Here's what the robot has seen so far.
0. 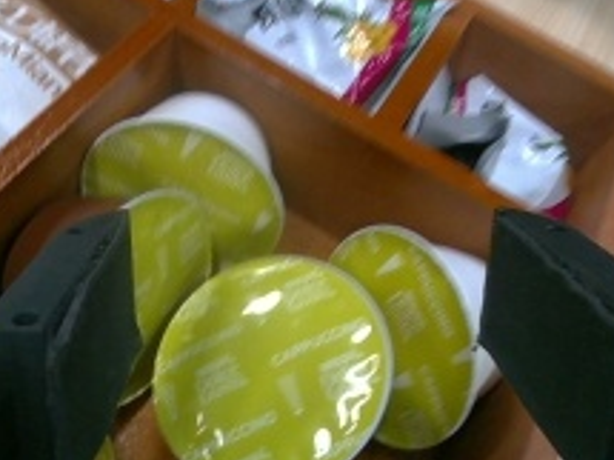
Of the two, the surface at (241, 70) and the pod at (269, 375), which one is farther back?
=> the surface at (241, 70)
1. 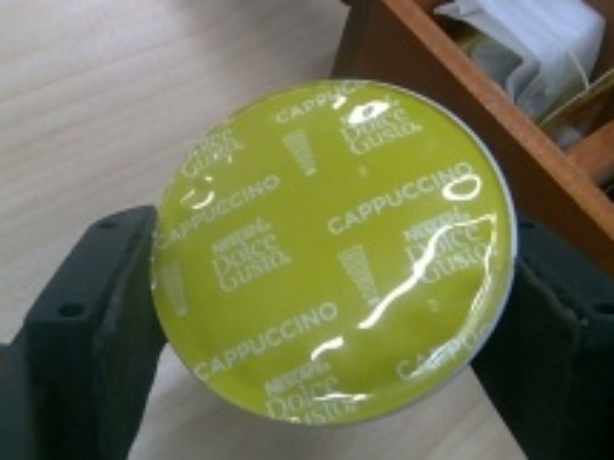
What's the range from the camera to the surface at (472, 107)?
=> approx. 14.2 centimeters
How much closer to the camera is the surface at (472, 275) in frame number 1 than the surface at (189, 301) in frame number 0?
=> 6.6 centimeters
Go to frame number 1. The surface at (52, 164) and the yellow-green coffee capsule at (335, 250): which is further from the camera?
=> the surface at (52, 164)
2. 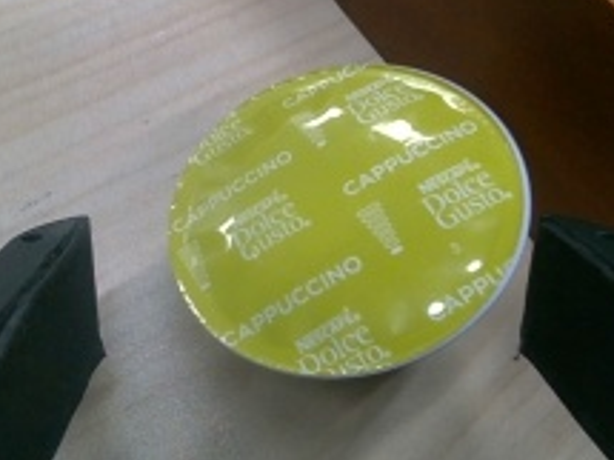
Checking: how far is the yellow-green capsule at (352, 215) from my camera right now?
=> approx. 8.5 centimeters
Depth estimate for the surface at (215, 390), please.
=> approx. 11.3 centimeters
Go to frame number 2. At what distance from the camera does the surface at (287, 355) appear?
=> approx. 8.8 centimeters
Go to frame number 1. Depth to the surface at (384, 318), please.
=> approx. 8.0 centimeters
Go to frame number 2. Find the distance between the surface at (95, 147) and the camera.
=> approx. 12.6 centimeters
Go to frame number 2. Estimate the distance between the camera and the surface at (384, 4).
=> approx. 13.8 centimeters
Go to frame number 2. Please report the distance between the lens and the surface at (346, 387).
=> approx. 11.9 centimeters
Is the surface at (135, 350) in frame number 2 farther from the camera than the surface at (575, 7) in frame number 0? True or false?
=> false
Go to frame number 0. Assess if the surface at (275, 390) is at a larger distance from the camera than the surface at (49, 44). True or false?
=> false
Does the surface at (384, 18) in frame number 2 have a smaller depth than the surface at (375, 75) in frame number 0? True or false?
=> true
